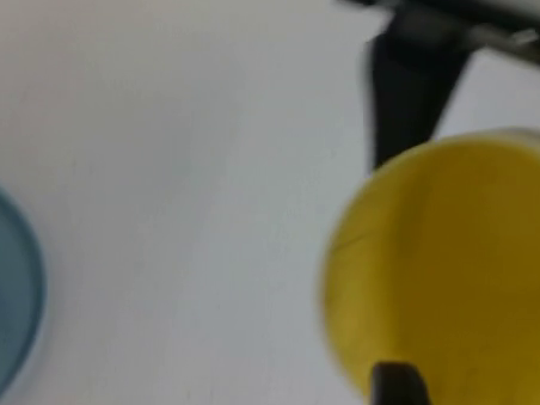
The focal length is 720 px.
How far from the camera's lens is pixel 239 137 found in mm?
509

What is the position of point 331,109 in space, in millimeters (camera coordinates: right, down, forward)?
(44, -67, 522)

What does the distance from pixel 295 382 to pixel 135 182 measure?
0.17m

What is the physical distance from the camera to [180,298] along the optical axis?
0.45 metres

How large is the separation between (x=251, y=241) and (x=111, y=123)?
0.439ft

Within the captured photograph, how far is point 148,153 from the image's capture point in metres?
0.50

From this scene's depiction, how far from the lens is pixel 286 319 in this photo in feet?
1.45

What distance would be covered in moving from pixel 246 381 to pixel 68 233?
14.9 cm

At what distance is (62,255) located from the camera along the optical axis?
18.04 inches

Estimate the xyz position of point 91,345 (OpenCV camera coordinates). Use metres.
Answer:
(-0.105, 0.084, 0.429)

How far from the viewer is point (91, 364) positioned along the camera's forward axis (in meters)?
0.42

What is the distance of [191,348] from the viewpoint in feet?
1.41

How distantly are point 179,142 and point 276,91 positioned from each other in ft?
0.27

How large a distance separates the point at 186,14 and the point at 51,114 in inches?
5.15

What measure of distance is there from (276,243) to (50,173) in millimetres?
157

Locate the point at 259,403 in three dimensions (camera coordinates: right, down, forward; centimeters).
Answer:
(-0.6, 11.5, 41.4)

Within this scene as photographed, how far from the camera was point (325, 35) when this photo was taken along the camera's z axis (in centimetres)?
55.9

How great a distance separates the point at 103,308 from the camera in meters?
0.44
